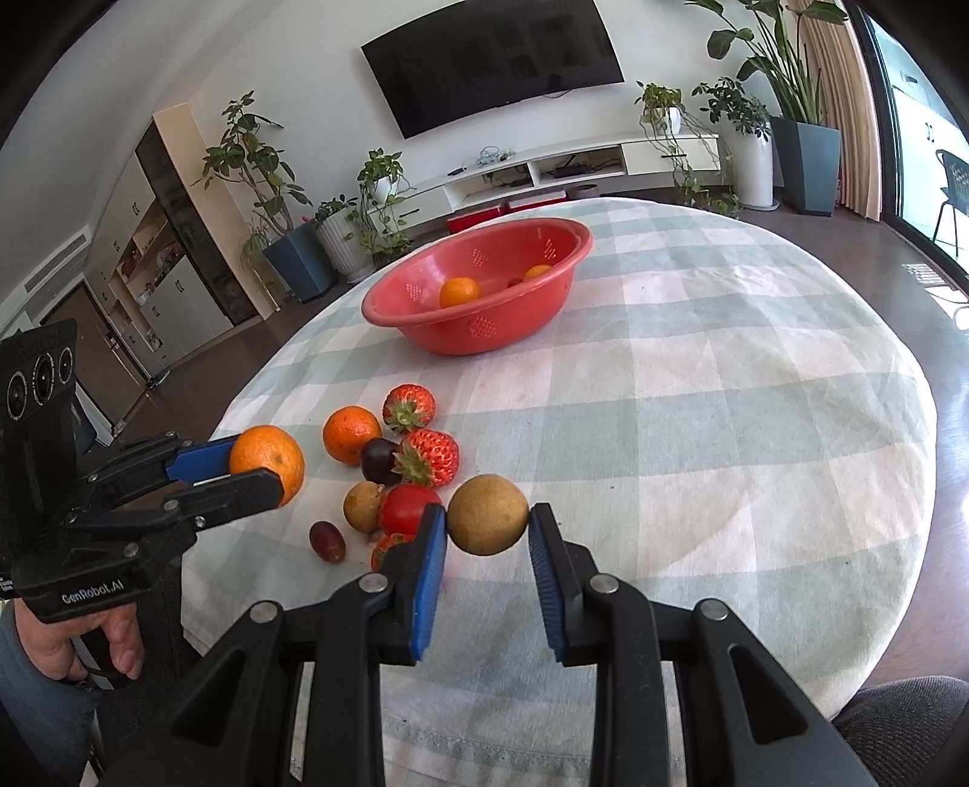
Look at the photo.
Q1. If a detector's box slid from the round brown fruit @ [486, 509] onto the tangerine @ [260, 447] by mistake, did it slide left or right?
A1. left

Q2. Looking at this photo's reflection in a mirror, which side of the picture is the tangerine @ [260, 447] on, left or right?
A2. right

